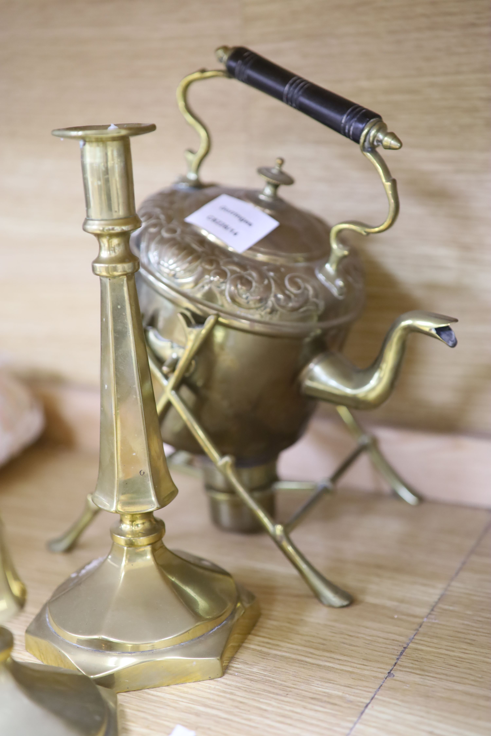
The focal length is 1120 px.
1. What does the brass candlestick @ <136, 575> measure lengthwise? (in mm) A rough figure will do. Answer in JSON.
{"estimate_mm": 251}
2. What's the camera depth reading for the brass candlestick @ <136, 575>? (in mm) A rough figure will do. Answer in JSON.
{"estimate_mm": 512}
3. Estimate the distance from the camera to the tripod stand leg @ <244, 494>. (in mm) A rough figure will do. Answer in JSON.
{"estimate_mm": 568}
4. Give me the depth of the brass spirit kettle. (in mm) A rough figure will do. Answer in JSON.
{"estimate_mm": 545}
